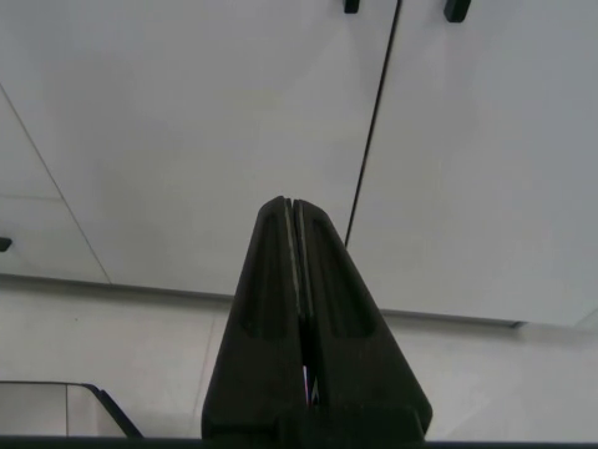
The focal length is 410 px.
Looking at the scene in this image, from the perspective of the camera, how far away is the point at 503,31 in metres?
0.353

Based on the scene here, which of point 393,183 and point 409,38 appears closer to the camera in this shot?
point 409,38

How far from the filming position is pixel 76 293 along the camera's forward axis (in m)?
0.779

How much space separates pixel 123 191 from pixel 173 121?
142mm

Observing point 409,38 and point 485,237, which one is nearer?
point 409,38

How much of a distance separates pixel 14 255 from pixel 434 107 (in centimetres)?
66.9

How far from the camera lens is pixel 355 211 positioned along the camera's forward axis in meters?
0.531

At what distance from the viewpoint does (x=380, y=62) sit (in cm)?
37.8

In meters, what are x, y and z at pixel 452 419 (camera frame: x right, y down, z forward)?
(0.254, 0.326, 0.699)

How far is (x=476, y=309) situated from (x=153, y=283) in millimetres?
550

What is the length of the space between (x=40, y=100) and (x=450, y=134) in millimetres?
433

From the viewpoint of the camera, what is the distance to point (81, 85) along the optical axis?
394 millimetres

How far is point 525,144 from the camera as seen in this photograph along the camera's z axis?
44.2 cm

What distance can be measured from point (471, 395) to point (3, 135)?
0.808 meters

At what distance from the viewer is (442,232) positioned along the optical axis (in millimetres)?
558

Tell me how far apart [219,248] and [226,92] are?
0.267 m

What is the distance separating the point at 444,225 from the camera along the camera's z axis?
0.546 metres

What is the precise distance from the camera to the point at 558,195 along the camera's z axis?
49.8 centimetres

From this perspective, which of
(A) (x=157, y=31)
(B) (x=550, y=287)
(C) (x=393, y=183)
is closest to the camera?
(A) (x=157, y=31)

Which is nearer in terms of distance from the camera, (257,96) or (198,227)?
(257,96)

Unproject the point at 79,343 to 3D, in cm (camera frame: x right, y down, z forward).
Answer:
(-41.1, 22.3, 71.9)

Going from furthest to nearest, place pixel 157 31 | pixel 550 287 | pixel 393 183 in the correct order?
pixel 550 287, pixel 393 183, pixel 157 31

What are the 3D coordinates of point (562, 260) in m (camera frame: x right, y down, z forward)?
(0.361, 0.049, 0.594)
